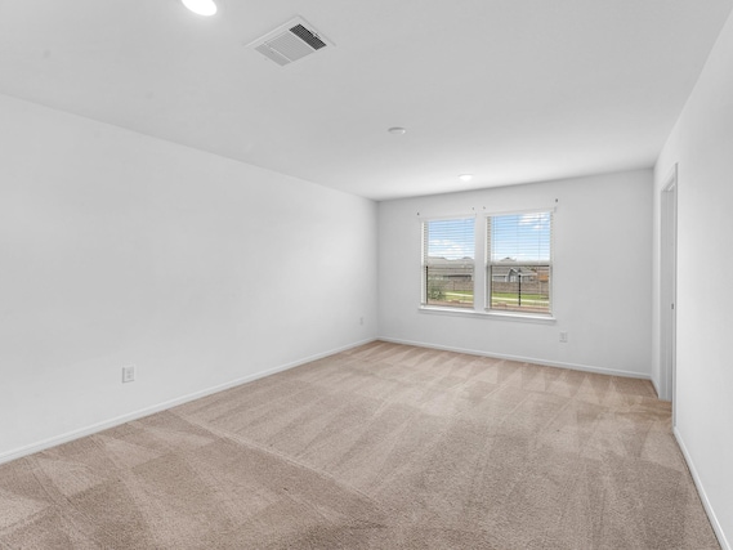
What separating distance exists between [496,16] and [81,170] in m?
3.15

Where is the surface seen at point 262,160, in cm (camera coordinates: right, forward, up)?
(-115, 401, 128)

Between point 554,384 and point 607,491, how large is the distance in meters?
2.02

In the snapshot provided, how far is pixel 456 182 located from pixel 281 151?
2389mm

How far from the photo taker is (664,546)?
1.65 meters

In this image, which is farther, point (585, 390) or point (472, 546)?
point (585, 390)

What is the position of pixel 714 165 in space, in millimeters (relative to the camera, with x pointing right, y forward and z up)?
(1868, 1813, 587)

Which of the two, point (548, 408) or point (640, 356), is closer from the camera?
point (548, 408)

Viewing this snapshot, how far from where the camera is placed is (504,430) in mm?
2886

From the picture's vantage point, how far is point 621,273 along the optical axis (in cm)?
422

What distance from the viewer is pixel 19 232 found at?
104 inches

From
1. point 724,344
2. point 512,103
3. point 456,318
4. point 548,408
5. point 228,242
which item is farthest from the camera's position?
point 456,318

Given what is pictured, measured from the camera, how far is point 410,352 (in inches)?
215

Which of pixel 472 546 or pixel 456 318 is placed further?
pixel 456 318

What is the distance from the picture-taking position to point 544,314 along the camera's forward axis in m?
4.83

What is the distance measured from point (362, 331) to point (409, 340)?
2.63 ft

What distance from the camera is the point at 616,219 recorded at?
4231 mm

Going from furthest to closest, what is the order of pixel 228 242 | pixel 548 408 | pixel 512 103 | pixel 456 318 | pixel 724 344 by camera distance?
pixel 456 318 > pixel 228 242 > pixel 548 408 > pixel 512 103 > pixel 724 344

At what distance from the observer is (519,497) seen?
2047mm

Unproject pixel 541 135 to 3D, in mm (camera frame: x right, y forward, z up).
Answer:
(1569, 3090, 1241)

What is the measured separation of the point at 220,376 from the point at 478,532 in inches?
119

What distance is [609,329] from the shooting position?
430 cm

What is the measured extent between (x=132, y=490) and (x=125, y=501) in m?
0.11
